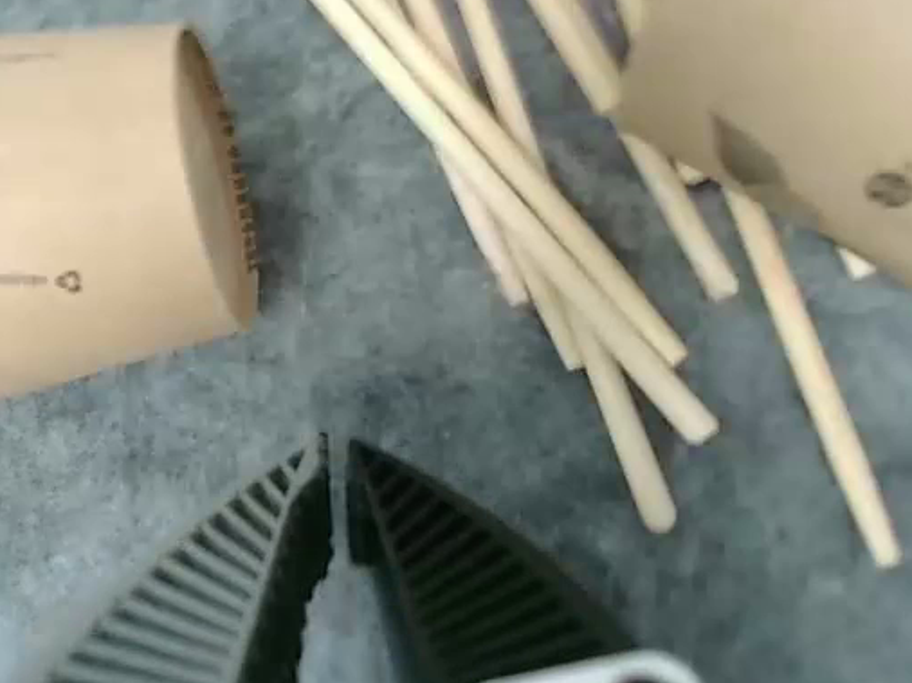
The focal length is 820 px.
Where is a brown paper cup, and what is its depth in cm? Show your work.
Position in the image: (44, 217)
Endpoints: (30, 36), (49, 383)
Size in pixels = √((49 − 30)² + (383 − 36)²) = 348 px
True size ≈ 5.3 cm
Depth = focal length × true size / size in pixels = 820 × 5.3 / 348 = 12.5 cm
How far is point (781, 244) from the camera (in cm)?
13.5
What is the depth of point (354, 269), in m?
0.15
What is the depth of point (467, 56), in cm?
14.9
